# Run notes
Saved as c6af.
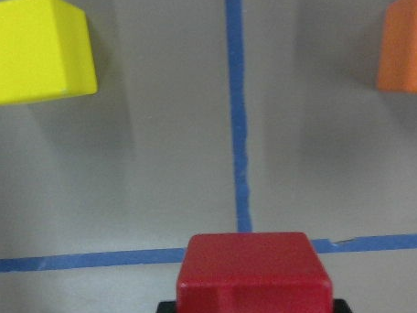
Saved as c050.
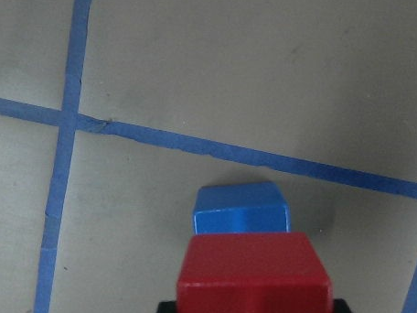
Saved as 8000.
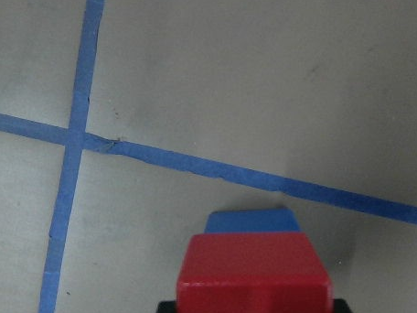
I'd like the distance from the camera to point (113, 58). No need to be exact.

~9 in

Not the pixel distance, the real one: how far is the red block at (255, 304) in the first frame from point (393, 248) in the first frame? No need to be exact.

~7 in

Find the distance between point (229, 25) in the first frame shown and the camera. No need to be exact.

~10 in

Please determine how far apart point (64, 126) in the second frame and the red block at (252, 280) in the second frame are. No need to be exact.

~7 in

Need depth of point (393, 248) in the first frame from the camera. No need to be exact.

~10 in

